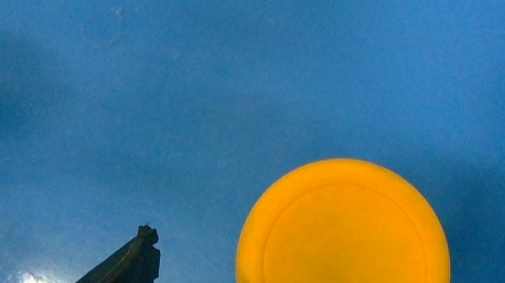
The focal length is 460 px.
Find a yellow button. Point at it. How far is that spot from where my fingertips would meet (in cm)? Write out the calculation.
Where the fingertips would meet: pixel (342, 252), depth: about 10.1 cm
Yellow button: pixel (343, 266), depth: about 7.9 cm
Ahead = object depth - fingertip depth = 7.9 - 10.1 = -2.2 cm
Right of the fingertips: about -0.2 cm
Down from the fingertips: about -0.3 cm
Distance = sqrt(ahead^2 + right^2 + down^2) = sqrt((-2.2)^2 + (-0.2)^2 + (-0.3)^2) = 2.2 cm
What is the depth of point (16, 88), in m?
0.169
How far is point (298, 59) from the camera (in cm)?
16.7
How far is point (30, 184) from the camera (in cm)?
16.0
